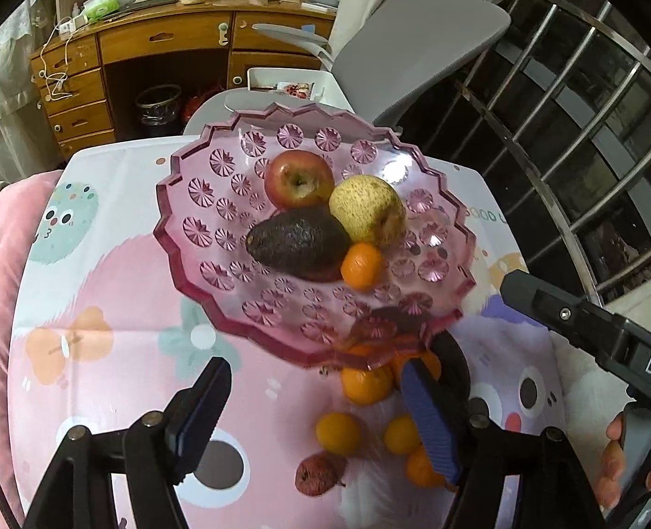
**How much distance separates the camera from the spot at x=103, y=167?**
I'd estimate 268 mm.

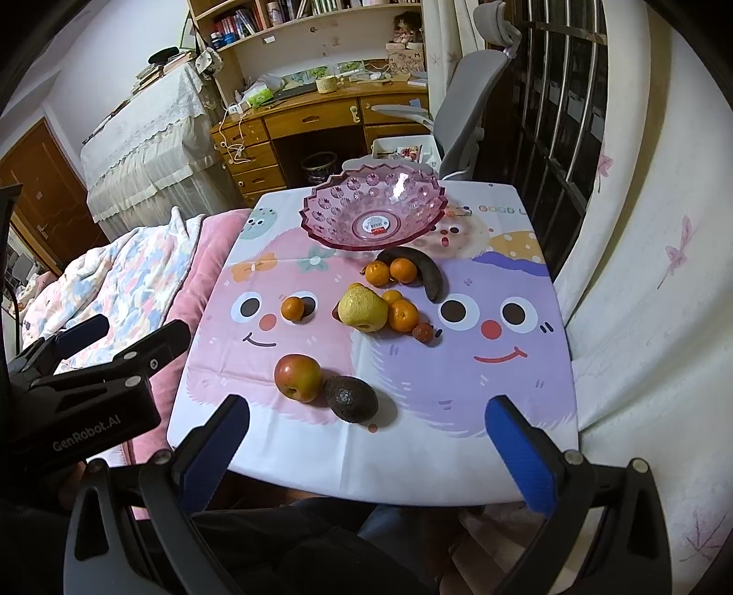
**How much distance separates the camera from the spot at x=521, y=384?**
I'd estimate 350 mm.

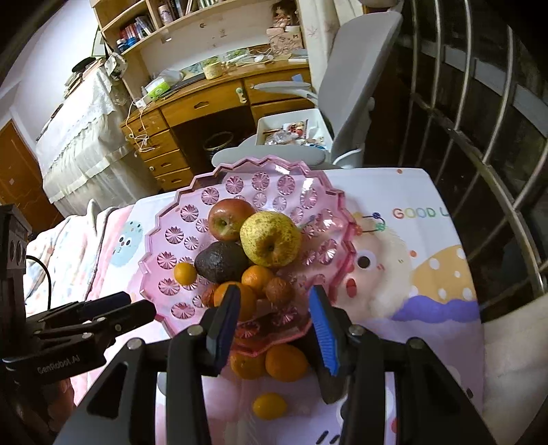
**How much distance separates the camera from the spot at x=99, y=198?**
I'd estimate 1283 mm.

